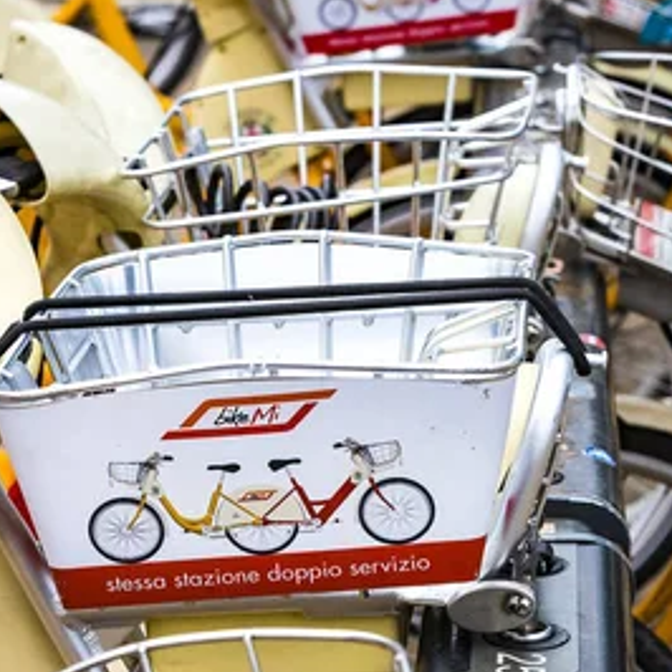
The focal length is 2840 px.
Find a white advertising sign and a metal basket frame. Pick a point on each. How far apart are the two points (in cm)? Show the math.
White advertising sign: pixel (258, 486), depth: about 187.6 cm
Metal basket frame: pixel (339, 145), depth: about 240.8 cm
Offset across the image: about 29.9 cm
Depth offset = 240.8 - 187.6 = 53.2 cm
Total distance = sqrt(offset across the image^2 + depth offset^2) = sqrt(29.9^2 + 53.2^2) = 61.0 cm
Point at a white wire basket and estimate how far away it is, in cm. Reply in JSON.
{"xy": [284, 420], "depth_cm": 185.4}
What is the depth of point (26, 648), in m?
1.98
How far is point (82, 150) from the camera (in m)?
2.31
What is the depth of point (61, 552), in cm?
189.7
